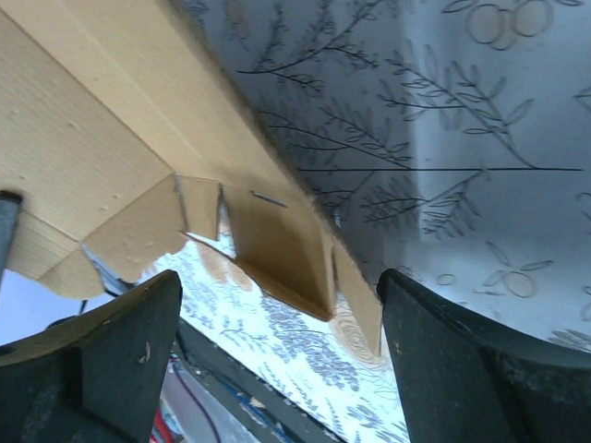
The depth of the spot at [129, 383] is 3.8 in.
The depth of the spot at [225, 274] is 11.8 in.
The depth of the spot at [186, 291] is 15.7 in.
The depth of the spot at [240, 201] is 8.7 in.
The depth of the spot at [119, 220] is 10.7 in.
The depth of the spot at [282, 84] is 6.5 in.
